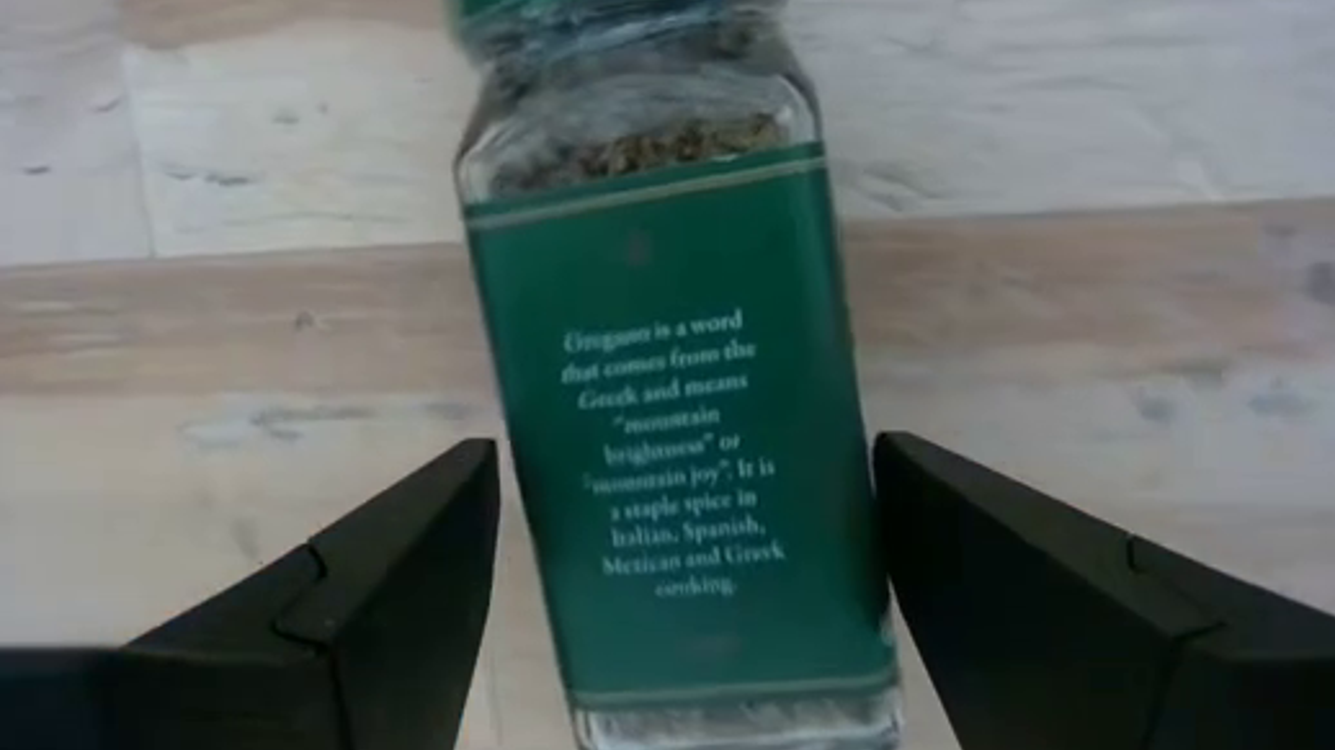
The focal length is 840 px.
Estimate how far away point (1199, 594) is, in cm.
6.3
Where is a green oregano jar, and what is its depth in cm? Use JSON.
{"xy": [668, 307], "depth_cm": 9.3}
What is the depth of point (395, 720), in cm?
7.0
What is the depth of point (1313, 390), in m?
0.126
